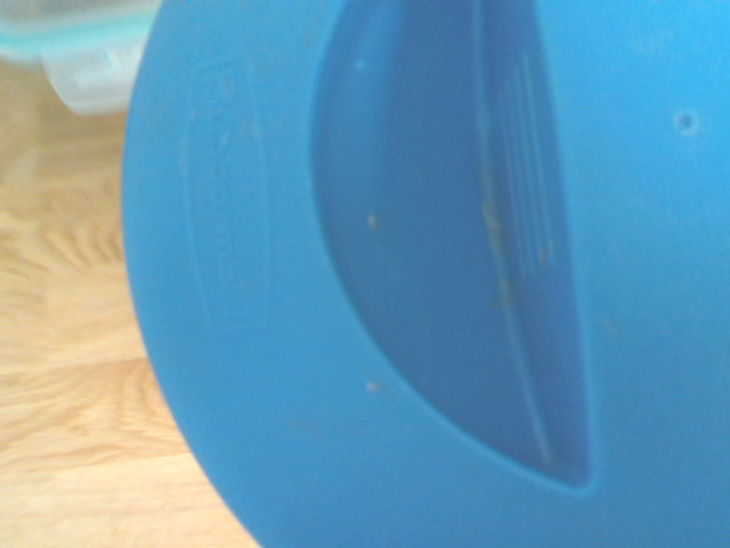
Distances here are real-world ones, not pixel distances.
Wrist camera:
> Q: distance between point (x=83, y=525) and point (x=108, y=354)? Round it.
8 cm
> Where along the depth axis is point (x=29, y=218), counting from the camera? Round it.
37 cm
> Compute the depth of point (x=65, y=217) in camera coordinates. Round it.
37 cm
